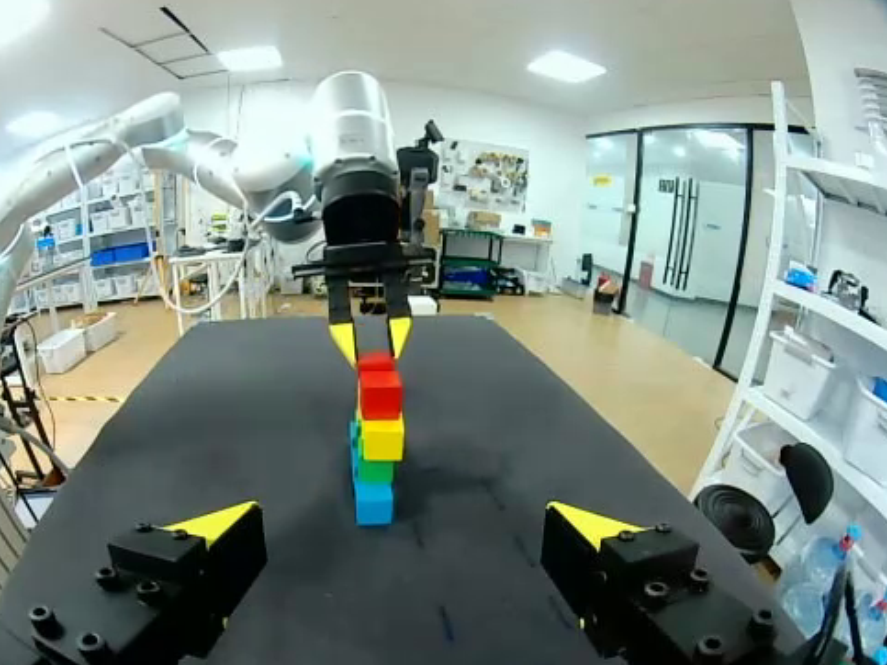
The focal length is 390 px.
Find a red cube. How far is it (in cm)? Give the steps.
Position in the image: (379, 384)
Edges: (380, 370), (380, 419)
Apparent size = 419 − 370 = 49 px
True size ≈ 3.9 cm
Distance = focal length × true size ÷ apparent size = 390 × 3.9 ÷ 49 = 31.0 cm
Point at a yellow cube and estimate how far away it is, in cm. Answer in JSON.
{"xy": [382, 436], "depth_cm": 29.4}
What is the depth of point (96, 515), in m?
0.259
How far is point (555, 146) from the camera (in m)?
4.242
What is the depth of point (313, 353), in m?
0.648
